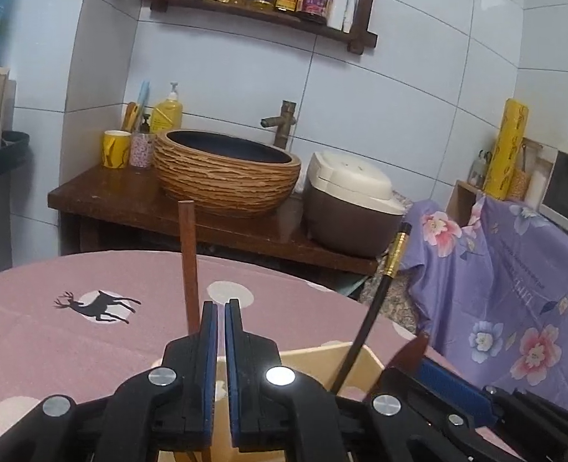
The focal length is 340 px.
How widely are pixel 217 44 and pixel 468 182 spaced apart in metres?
1.080

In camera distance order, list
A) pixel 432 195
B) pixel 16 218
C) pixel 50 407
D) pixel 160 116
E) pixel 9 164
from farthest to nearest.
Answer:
pixel 432 195, pixel 160 116, pixel 16 218, pixel 9 164, pixel 50 407

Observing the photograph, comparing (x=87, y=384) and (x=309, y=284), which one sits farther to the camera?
(x=309, y=284)

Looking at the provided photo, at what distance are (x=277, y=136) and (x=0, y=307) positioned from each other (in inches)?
35.37

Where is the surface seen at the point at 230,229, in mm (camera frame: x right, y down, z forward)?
(-115, -3, 731)

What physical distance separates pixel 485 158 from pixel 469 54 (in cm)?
40.9

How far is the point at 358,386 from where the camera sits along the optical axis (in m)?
0.215

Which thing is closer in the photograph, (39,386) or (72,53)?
(39,386)

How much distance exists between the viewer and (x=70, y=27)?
55.9cm

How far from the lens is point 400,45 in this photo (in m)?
1.036

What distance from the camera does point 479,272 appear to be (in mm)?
856

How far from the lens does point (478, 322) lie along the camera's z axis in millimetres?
892

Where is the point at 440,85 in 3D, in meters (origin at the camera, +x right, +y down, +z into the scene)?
(0.610, -0.527, 1.105)

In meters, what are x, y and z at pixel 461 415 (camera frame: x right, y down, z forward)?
(0.077, 0.075, 0.112)

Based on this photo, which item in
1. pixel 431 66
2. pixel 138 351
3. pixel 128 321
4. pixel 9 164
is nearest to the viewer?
pixel 138 351

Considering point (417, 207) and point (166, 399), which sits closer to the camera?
point (166, 399)

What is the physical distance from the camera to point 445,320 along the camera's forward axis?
773 millimetres

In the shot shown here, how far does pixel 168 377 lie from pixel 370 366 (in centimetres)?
17.1

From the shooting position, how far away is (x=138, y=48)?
37.07 inches

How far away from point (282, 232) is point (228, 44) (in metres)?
0.657

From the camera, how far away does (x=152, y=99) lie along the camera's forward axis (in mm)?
1015

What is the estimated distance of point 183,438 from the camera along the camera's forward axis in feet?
0.216

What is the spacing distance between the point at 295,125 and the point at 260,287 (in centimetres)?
72.1
